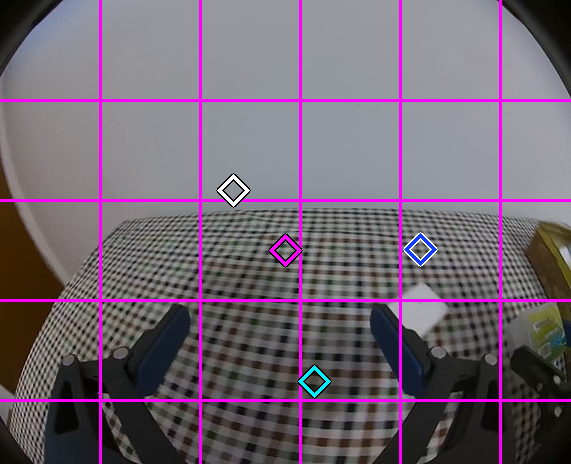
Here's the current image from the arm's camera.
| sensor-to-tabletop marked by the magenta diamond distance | 304 mm |
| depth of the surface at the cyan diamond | 166 mm |
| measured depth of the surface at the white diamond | 395 mm |
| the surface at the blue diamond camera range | 265 mm |
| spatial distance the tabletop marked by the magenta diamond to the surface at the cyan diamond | 180 mm |
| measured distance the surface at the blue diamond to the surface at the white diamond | 332 mm |
